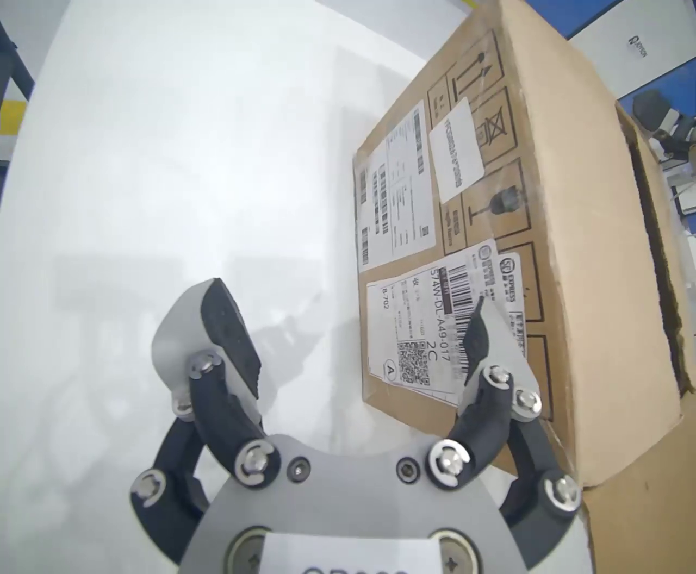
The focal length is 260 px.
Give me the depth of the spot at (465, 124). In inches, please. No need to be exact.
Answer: 5 in
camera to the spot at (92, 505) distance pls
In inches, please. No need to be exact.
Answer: 5 in
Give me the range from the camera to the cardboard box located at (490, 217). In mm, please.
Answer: 120 mm
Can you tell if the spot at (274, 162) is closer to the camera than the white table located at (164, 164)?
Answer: no
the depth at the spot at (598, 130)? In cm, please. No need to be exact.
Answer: 14 cm
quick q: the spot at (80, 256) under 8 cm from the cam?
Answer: no
